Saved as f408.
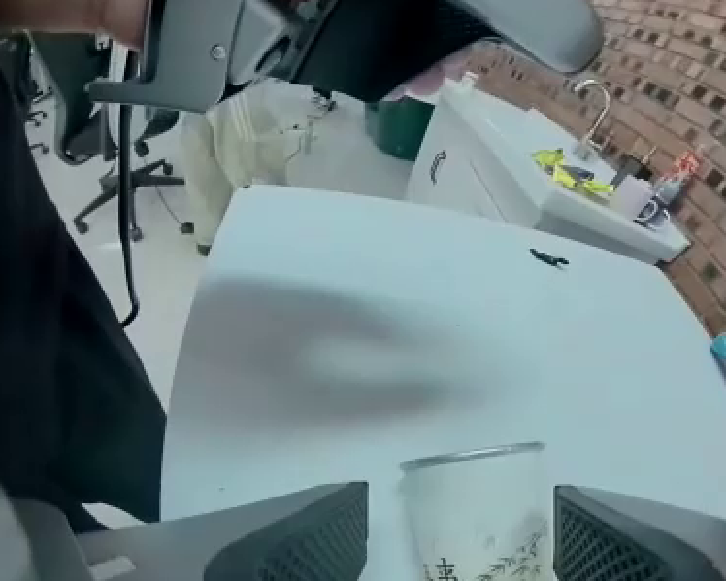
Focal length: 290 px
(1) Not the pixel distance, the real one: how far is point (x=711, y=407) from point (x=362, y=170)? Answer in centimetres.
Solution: 231.8
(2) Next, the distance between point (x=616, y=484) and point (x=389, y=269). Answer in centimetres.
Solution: 26.5
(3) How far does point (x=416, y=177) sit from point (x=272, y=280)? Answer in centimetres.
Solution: 126.0
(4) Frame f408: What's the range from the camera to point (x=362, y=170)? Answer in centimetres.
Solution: 220.7
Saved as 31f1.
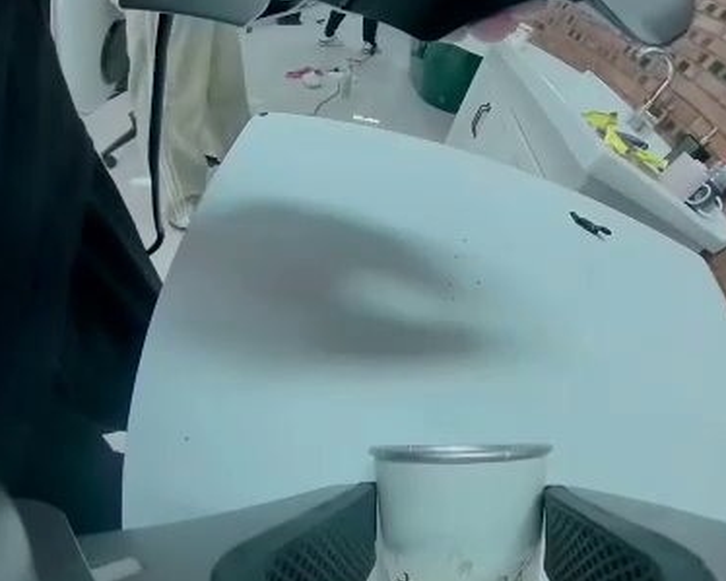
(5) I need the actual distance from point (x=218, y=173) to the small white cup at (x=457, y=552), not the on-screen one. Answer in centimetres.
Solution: 27.8
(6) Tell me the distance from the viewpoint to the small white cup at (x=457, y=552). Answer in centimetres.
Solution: 6.8
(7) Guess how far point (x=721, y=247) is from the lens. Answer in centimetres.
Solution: 36.3
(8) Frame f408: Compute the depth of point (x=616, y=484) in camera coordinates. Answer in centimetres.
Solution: 13.4
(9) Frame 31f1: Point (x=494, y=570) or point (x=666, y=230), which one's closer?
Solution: point (x=494, y=570)
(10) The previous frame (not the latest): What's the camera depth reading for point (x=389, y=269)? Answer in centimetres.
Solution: 26.2
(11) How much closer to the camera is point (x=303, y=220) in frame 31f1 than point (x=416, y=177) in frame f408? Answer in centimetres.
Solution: 113.2
